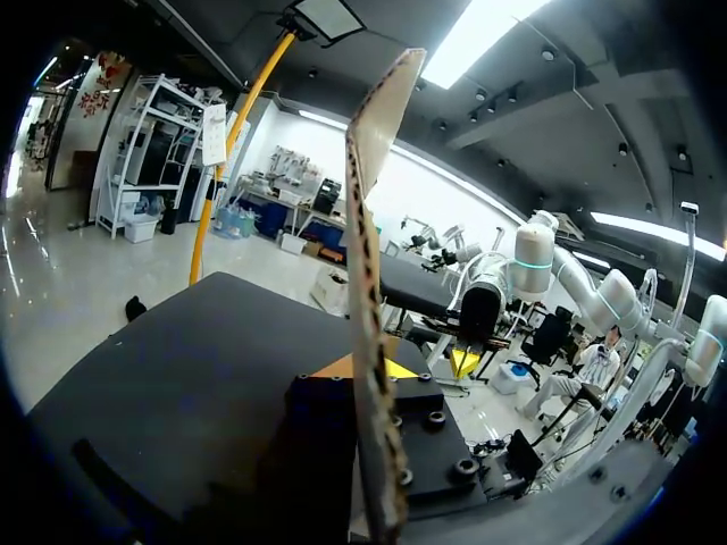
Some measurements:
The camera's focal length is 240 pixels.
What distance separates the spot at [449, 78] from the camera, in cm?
I'd estimate 152.0 centimetres.
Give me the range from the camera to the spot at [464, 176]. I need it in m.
Approximately 4.259 metres.
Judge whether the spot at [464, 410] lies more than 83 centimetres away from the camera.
yes
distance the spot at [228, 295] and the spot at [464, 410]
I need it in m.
Estimated: 1.905 metres.
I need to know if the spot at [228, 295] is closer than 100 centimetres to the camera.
yes
